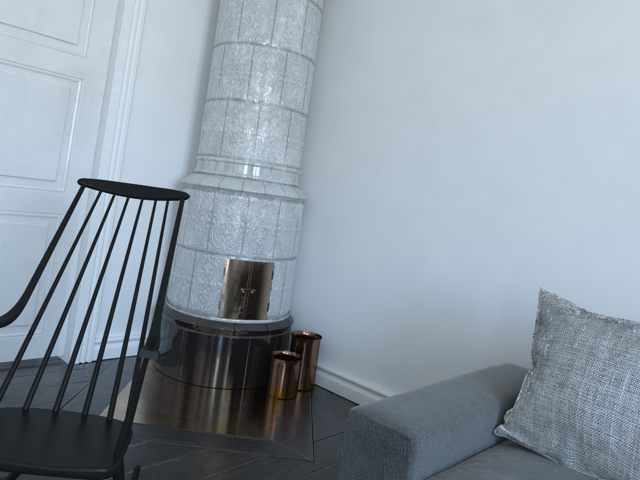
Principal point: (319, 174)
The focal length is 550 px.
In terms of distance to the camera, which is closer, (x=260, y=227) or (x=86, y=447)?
(x=86, y=447)

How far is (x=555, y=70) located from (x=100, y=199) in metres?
2.34

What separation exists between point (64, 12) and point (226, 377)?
6.72 ft

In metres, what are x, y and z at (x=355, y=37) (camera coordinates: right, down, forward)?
(0.21, -0.81, 3.24)

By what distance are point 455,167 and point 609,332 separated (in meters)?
1.18

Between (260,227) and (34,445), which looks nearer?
(34,445)

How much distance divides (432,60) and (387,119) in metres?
0.39

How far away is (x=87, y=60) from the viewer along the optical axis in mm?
2912

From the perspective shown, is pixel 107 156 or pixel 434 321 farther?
pixel 107 156

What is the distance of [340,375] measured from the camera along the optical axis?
298 cm

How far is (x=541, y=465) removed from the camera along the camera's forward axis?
1533 millimetres

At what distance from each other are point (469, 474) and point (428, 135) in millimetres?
1705

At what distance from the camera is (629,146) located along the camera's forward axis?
86.0 inches

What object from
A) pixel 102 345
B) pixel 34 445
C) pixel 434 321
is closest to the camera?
pixel 34 445

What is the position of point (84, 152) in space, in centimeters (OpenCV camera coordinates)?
(-126, -12, 294)

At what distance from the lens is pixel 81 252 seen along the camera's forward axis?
2.94m

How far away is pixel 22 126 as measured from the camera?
8.88ft

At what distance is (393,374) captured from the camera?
2.79 m

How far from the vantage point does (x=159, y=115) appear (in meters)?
3.18

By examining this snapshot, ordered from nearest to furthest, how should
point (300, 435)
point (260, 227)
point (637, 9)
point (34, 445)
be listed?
point (34, 445) → point (637, 9) → point (300, 435) → point (260, 227)

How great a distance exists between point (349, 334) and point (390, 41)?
5.35ft

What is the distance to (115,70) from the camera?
9.66 ft

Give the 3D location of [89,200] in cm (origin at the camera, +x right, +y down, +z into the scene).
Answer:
(-123, 14, 295)
